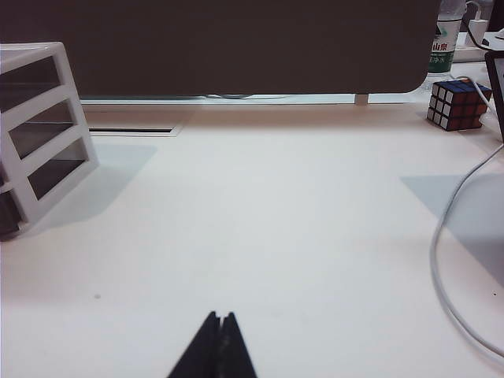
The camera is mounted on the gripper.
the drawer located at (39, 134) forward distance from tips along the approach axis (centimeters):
31
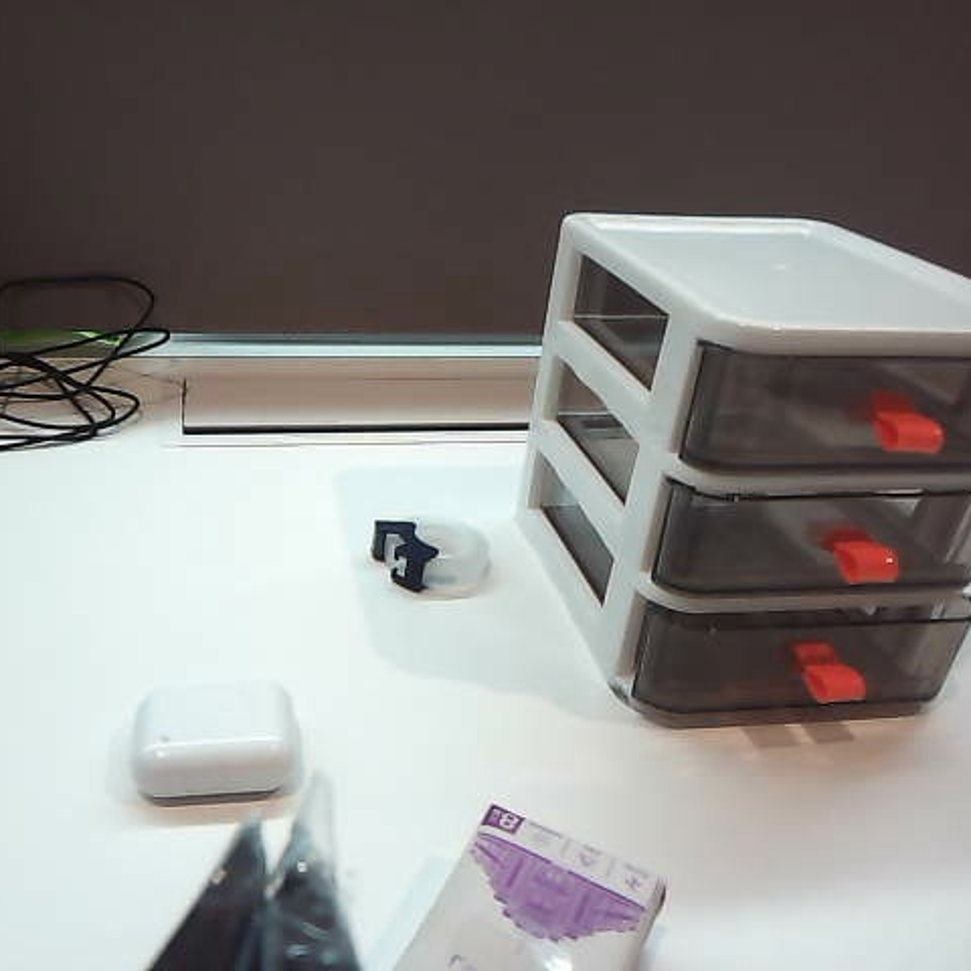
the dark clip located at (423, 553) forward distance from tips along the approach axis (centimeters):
29
